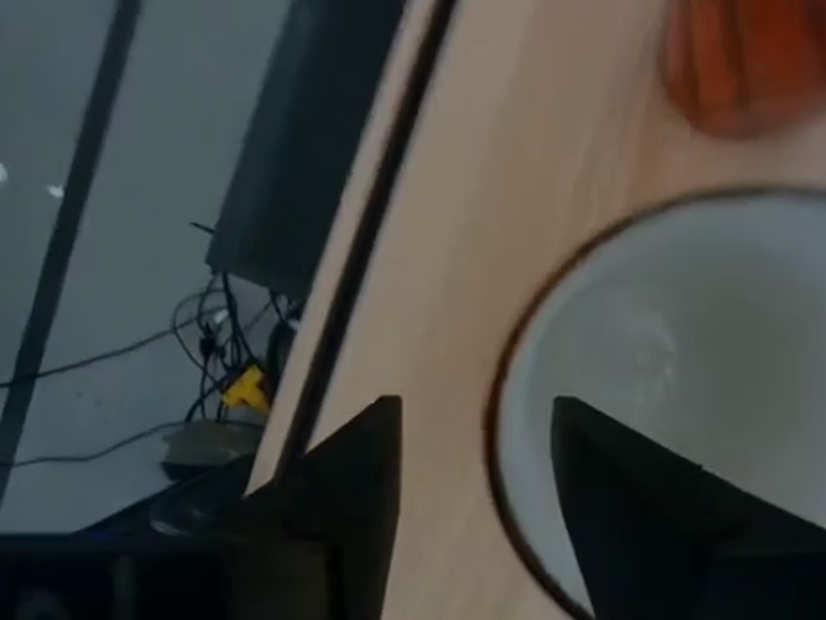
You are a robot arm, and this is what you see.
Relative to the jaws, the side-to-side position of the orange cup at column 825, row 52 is 7.1 centimeters right.
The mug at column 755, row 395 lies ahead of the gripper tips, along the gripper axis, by 8.7 centimeters.
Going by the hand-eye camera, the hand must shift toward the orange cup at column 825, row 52 up.
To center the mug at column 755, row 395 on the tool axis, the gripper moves 10.2 centimeters right and 3.6 centimeters down.
